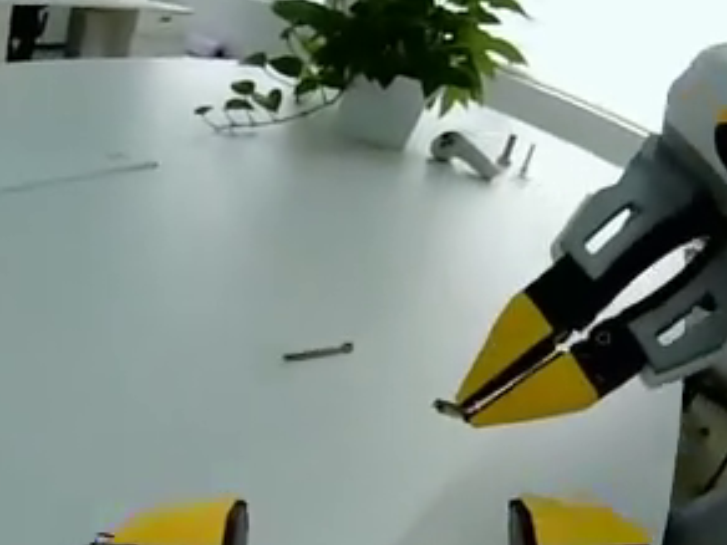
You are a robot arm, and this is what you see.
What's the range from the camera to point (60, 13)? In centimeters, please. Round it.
approx. 341 cm
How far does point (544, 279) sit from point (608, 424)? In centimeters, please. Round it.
approx. 23 cm
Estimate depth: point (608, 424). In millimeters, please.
approx. 355 mm
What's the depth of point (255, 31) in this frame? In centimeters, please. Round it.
approx. 313 cm
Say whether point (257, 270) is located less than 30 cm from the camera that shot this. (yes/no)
no
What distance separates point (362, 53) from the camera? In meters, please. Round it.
approx. 0.75 m
